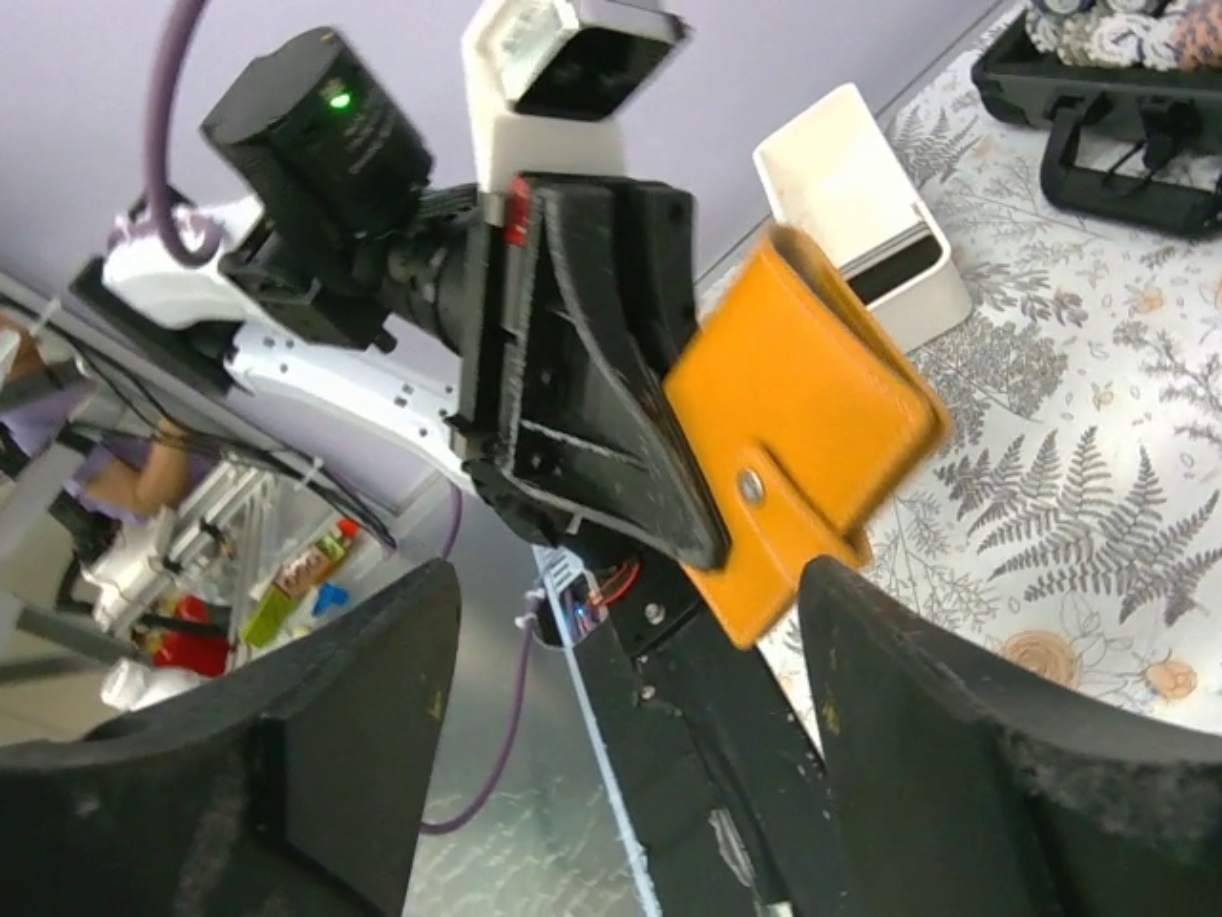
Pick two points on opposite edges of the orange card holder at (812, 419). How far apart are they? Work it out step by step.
Actual span ≈ 7.9 cm
Opposite edges: (694, 340), (868, 561)
Span in pixels = √((868 - 694)² + (561 - 340)²) = 281 px
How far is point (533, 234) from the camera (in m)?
0.25
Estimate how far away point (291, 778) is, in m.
0.07
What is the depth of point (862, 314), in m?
0.21
